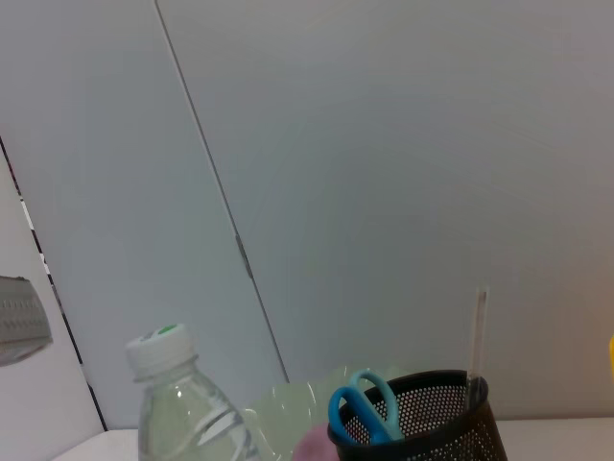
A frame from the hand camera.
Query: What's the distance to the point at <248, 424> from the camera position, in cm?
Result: 54.2 centimetres
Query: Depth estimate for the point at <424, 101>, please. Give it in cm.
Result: 45.0 centimetres
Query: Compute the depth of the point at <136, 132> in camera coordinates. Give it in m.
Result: 0.658 metres
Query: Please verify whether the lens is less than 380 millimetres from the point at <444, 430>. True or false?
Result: true
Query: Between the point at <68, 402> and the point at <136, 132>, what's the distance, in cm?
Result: 43.2 centimetres
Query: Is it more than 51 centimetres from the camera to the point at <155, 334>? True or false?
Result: false
